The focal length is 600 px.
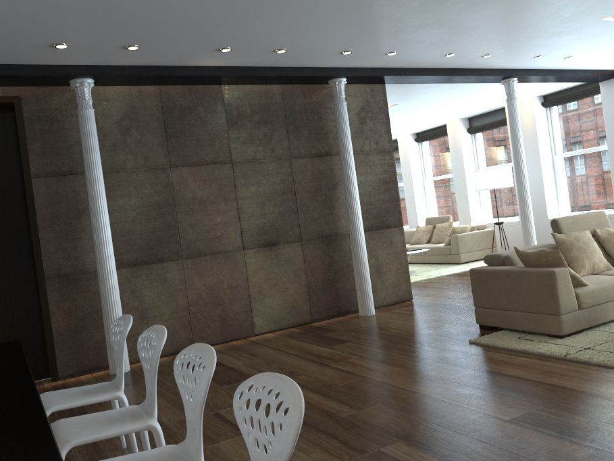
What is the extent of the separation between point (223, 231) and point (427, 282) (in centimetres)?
405

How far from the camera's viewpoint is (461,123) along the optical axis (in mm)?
12998

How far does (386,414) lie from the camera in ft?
12.2

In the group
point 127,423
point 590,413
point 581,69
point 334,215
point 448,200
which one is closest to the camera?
point 127,423

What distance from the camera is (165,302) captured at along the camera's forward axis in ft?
21.1

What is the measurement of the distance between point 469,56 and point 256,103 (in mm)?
2704

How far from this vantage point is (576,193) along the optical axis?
11.0 metres

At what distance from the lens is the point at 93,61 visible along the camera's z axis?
18.6ft

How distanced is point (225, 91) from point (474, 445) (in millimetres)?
4972

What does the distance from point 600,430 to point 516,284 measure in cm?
226

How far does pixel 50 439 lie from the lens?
5.75 ft

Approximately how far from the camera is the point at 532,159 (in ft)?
37.2

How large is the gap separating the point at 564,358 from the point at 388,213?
3746 mm

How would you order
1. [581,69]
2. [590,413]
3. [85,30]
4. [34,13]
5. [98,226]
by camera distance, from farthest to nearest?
[581,69]
[98,226]
[85,30]
[34,13]
[590,413]

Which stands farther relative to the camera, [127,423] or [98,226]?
[98,226]

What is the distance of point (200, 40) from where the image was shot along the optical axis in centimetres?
546

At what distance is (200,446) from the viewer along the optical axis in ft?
7.30

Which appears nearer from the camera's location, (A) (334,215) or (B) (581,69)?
(A) (334,215)

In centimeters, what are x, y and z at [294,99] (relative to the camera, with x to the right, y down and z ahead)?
(-15, -159, 727)

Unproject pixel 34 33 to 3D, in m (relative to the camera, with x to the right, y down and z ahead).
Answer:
(-2.16, -1.56, 4.76)

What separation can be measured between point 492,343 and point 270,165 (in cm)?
334

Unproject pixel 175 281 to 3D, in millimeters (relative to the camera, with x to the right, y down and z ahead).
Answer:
(-1421, 550, 6504)

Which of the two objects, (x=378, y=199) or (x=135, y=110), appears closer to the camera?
(x=135, y=110)
